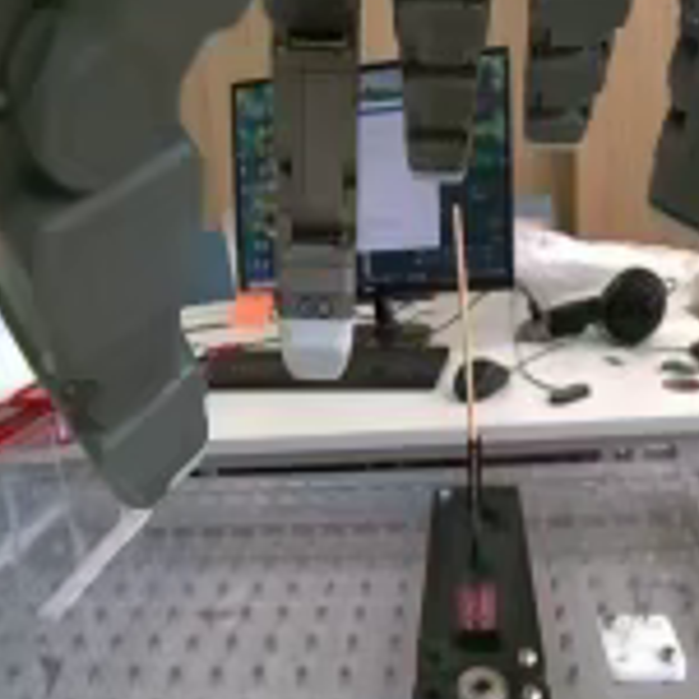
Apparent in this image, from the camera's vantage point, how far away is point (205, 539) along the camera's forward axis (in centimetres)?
50.5

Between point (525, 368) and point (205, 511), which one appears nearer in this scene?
point (205, 511)

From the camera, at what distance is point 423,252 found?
1.181 metres

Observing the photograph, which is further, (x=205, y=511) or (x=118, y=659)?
(x=205, y=511)

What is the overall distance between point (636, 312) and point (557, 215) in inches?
71.03

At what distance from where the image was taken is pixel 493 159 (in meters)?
1.134

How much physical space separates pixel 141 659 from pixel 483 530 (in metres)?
0.232

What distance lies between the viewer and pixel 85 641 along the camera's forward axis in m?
0.407

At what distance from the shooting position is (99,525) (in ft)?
1.749

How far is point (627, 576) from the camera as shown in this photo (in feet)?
1.281

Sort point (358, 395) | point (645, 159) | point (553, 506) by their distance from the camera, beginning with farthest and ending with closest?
point (645, 159), point (358, 395), point (553, 506)

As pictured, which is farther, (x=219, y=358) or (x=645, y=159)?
(x=645, y=159)

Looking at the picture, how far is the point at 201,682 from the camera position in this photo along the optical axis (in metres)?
0.358

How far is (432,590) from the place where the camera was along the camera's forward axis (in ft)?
1.282

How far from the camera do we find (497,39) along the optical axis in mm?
2751

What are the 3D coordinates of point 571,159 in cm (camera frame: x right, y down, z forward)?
(94.4, -60.8, 263.6)

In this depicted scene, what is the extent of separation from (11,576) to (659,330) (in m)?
1.066

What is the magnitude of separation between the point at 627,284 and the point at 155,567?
35.21 inches

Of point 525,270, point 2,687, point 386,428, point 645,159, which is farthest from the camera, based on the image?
point 645,159

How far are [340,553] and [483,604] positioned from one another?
0.142 meters

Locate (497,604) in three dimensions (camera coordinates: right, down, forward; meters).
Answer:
(0.089, 0.115, 0.369)

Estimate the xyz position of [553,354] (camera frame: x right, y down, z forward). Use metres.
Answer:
(0.357, 0.006, 1.084)

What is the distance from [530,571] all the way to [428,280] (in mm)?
816
